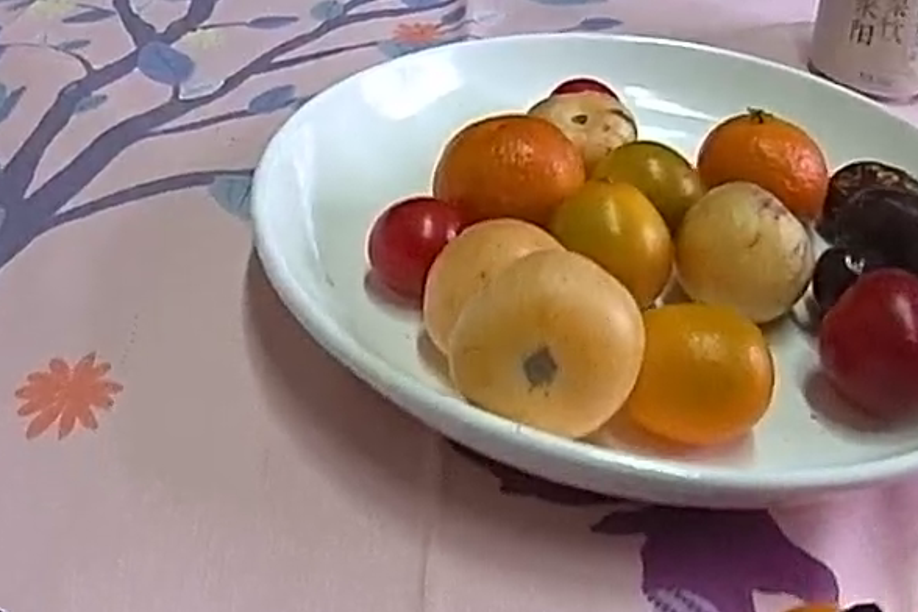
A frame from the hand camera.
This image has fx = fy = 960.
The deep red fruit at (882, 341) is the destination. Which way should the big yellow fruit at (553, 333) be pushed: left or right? Right.
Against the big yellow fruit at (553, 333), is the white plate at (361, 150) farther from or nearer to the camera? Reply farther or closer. Farther.
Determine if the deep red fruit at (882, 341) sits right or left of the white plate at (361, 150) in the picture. Right.
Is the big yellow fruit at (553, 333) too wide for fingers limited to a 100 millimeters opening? No.
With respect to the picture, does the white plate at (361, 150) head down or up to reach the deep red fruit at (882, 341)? Down.
